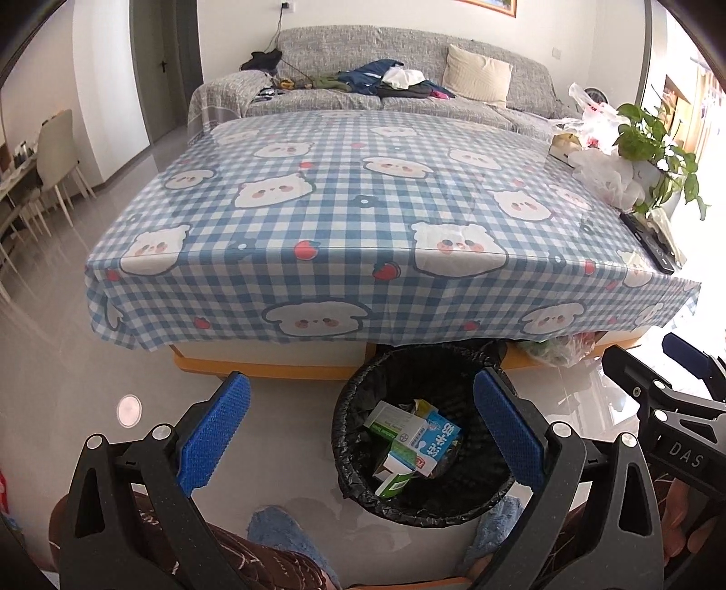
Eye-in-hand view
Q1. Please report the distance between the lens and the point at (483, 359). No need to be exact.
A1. 401 millimeters

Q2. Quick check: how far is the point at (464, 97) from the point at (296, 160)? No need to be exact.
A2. 1502 millimeters

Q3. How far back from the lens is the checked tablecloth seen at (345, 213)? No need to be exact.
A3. 291 millimeters

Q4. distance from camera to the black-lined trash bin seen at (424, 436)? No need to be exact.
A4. 430 millimeters

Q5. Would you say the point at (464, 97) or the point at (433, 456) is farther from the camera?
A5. the point at (464, 97)

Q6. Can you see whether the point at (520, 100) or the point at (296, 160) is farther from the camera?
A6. the point at (520, 100)

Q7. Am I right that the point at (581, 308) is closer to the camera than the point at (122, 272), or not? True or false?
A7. false

